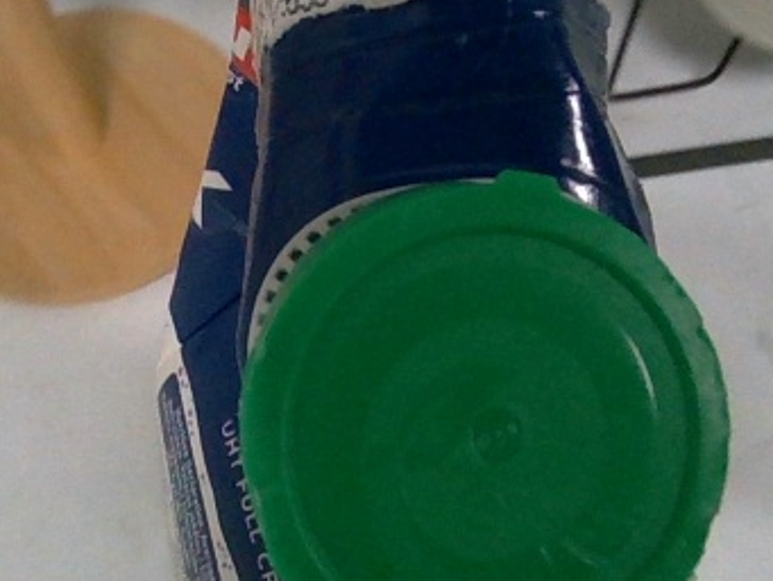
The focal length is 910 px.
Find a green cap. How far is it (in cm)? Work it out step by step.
Pixel: (483, 418)
Edge pixels: (265, 537), (727, 419)
Apparent size = √((727 − 265)² + (537 − 419)²) = 477 px
True size ≈ 3.0 cm
Depth = focal length × true size ÷ apparent size = 910 × 3.0 ÷ 477 = 5.7 cm
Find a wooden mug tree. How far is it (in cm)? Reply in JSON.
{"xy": [55, 148], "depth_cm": 32.0}
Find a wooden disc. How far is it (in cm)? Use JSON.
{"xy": [41, 221], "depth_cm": 30.7}
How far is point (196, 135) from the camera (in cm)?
32.1
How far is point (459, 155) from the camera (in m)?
0.066
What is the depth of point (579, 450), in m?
0.058
